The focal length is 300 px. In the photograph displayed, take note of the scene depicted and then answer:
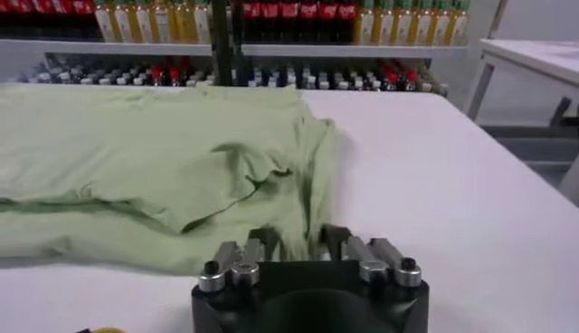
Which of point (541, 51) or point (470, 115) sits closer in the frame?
point (541, 51)

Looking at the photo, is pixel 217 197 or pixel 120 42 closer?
pixel 217 197

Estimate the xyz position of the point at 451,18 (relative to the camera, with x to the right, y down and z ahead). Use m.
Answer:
(0.595, -0.567, 1.113)

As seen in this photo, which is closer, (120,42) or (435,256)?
(435,256)

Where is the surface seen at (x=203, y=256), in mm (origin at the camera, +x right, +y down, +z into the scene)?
(-73, 70, 242)

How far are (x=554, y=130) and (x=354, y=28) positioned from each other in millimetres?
1799

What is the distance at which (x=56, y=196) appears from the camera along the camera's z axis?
0.847 ft

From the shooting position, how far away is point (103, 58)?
139.5cm

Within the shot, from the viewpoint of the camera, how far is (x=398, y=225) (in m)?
0.254

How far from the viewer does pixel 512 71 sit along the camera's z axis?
885 millimetres

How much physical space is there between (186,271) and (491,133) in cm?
236.0

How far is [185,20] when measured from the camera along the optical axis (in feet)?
3.680

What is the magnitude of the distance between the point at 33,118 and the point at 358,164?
0.430m

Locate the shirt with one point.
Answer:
[135, 162]

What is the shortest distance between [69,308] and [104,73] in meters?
1.433

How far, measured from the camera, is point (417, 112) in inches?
17.89

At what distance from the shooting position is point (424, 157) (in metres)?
0.346

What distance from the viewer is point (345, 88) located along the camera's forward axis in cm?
121.9
